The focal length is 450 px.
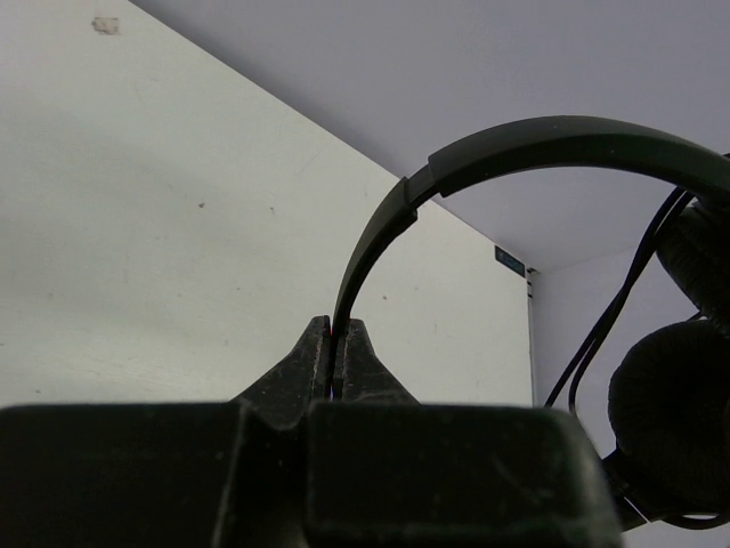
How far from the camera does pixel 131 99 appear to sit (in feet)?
1.59

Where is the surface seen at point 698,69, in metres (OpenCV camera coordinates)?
(0.400, -0.245, 0.519)

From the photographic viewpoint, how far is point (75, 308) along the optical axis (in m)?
0.40

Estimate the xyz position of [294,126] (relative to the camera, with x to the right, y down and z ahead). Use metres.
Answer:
(-0.087, -0.215, 0.631)

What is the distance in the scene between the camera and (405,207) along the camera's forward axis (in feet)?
0.35

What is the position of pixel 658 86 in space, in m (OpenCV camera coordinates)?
(0.371, -0.236, 0.544)

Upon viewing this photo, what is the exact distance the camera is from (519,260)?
3.098 ft

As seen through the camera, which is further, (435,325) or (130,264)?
(435,325)

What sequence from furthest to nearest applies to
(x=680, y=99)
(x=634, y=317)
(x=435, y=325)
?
(x=634, y=317), (x=435, y=325), (x=680, y=99)

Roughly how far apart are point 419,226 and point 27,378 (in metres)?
0.57

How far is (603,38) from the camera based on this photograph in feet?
1.64

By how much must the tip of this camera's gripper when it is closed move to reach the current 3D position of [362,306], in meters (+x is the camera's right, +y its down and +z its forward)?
(0.013, 0.022, 0.476)

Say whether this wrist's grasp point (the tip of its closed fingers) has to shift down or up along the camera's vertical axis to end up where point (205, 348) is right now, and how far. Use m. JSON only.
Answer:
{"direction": "down", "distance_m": 0.057}

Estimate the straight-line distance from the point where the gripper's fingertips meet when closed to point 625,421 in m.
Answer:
0.12

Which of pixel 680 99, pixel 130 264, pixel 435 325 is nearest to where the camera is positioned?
pixel 130 264

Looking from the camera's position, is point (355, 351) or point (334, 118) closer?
point (355, 351)

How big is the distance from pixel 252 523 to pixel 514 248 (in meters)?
0.93

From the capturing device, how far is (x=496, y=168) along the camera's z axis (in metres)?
0.10

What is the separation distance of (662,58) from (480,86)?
203 mm

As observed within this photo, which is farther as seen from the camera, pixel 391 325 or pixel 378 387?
pixel 391 325

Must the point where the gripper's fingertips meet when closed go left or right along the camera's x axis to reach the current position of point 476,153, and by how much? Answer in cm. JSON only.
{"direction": "right", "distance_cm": 3.2}

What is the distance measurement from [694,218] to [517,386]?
0.76 metres

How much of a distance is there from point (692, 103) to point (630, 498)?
1.937 feet

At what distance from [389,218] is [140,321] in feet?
1.29

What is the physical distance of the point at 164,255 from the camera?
466mm

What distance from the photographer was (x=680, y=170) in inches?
3.88

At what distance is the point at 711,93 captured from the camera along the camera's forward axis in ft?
1.79
